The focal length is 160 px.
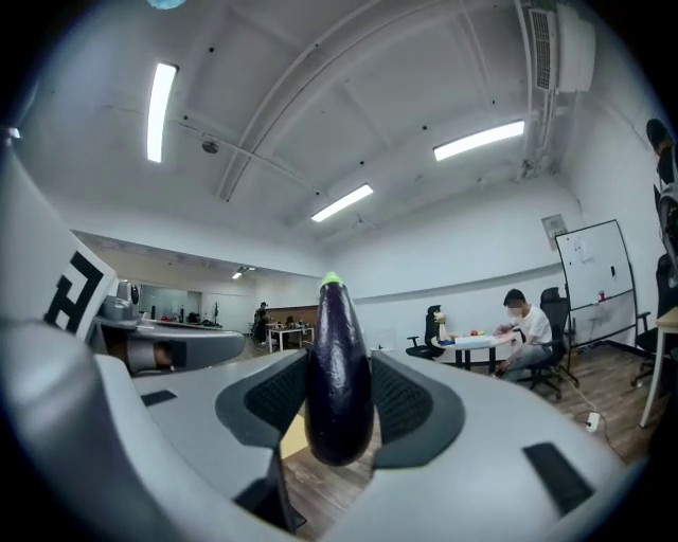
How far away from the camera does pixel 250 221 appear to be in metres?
3.168

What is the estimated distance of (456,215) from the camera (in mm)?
2568

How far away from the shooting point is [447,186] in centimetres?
242.2

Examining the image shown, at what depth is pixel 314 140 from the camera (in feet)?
6.208

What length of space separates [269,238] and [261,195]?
98.7 centimetres

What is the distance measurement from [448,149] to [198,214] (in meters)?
4.082

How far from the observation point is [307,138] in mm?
1857

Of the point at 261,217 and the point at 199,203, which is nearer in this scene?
the point at 199,203

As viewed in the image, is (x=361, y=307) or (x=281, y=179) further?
(x=361, y=307)

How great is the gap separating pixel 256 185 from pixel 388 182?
2469 millimetres

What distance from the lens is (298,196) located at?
9.878 ft

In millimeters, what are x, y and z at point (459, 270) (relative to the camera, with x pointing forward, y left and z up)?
(2517, -2112, 54)

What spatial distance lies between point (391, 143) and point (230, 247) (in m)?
3.347

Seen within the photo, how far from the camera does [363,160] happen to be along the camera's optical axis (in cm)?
221.9

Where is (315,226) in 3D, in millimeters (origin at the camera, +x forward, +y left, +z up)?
(4040, 693, 1234)

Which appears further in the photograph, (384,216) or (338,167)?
(384,216)

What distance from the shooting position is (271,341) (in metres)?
4.824

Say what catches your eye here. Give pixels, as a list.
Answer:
- dark purple eggplant [337, 380]
